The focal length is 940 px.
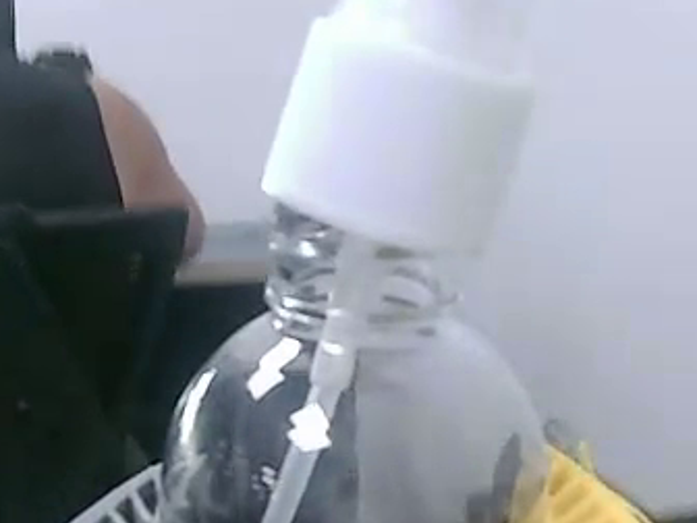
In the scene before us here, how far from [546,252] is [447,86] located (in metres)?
1.520

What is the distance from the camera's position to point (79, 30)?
192.5 centimetres

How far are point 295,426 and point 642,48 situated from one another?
1318 millimetres

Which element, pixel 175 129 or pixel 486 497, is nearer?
pixel 486 497

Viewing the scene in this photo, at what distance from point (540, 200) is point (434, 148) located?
152.9 centimetres

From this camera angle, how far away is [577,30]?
1.447 metres

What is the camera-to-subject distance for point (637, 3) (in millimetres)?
1314

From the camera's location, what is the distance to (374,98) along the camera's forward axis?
0.298ft

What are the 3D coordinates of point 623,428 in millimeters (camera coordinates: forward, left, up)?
(1376, -402, -244)

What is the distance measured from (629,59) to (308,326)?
4.372 feet

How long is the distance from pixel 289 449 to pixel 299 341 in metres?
0.011

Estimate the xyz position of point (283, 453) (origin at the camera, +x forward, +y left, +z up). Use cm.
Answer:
(9.5, 0.7, -2.0)

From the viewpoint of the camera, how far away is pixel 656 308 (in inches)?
51.32

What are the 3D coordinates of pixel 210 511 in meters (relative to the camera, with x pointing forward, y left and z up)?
(0.098, 0.015, -0.026)

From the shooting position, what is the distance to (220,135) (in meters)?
1.974

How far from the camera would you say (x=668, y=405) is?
1284 mm

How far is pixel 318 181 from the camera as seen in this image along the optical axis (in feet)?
0.304

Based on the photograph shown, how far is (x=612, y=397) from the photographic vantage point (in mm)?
1403
